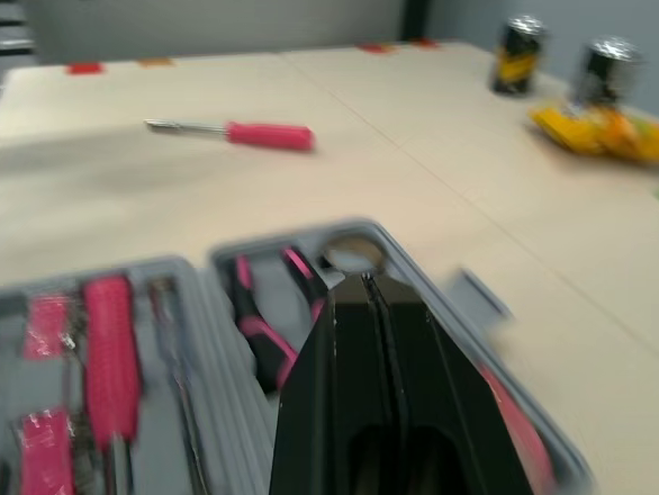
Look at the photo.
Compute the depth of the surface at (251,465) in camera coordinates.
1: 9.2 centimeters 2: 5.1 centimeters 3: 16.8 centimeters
3
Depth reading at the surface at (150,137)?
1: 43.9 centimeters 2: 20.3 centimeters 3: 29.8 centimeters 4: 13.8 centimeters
1
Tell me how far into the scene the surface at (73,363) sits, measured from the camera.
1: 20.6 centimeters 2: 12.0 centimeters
1
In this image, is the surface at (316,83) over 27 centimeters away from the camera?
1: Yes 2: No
1
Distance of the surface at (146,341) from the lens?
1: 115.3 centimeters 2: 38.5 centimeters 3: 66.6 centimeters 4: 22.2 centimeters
4
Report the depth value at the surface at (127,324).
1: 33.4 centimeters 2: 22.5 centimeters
2
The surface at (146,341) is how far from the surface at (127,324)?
1.4 centimeters
